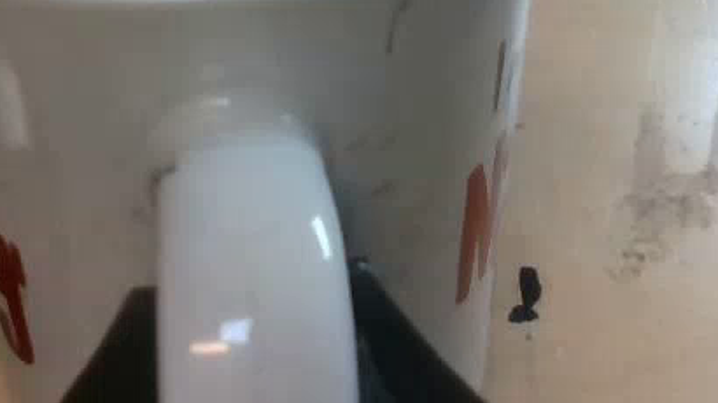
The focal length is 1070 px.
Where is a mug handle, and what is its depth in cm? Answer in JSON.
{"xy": [258, 358], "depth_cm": 8.2}
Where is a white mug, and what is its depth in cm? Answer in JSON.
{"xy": [153, 90], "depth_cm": 10.3}
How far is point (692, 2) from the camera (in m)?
0.269
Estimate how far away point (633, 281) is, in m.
0.214
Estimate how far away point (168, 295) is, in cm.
8.7
